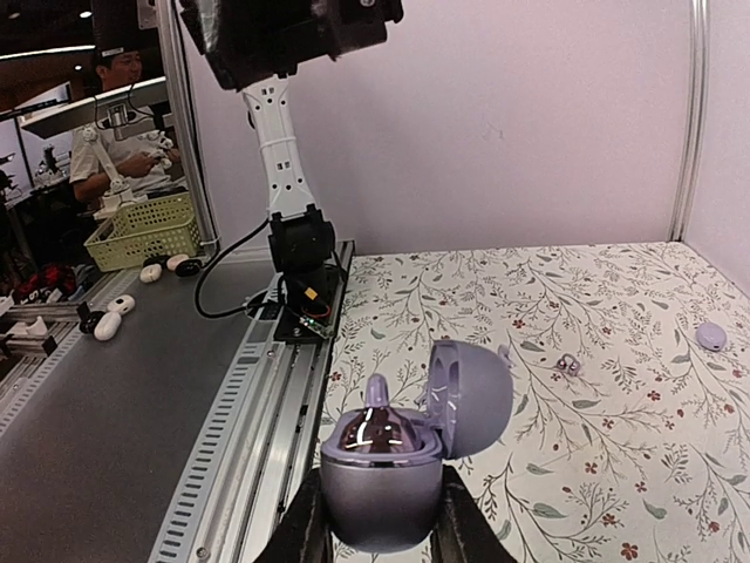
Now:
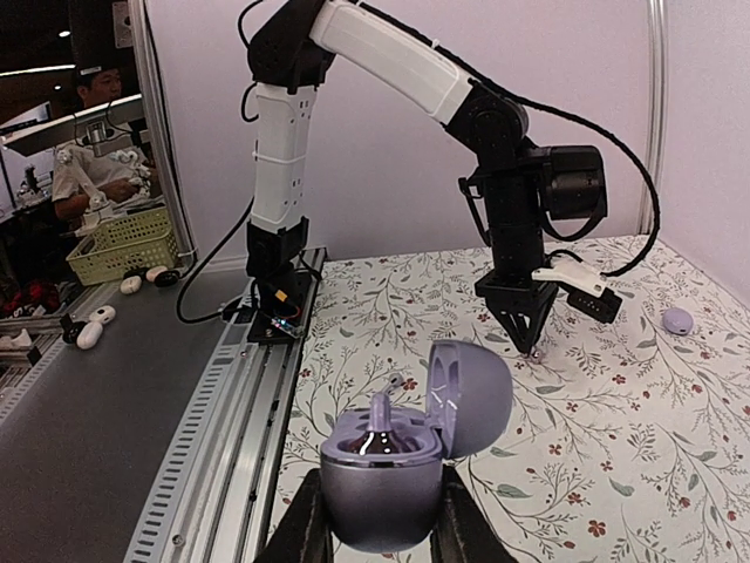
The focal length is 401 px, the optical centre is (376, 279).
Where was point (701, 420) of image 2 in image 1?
[732, 442]
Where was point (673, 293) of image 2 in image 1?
[706, 306]
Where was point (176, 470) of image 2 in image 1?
[199, 477]
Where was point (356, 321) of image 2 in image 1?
[388, 323]
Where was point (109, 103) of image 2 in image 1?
[131, 86]
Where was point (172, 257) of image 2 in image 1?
[194, 245]
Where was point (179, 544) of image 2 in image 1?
[204, 557]
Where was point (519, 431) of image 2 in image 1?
[556, 447]
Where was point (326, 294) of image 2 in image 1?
[355, 292]
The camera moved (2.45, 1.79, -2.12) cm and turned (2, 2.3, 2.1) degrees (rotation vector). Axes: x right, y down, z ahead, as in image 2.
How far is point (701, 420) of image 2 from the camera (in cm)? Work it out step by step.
Match in image 1: (732, 442)
Lens distortion: too large to triangulate
Depth by eye ≈ 31.3 cm
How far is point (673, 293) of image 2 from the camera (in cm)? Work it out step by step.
Match in image 1: (706, 306)
Lens distortion: too large to triangulate
Depth by eye ≈ 52.8 cm
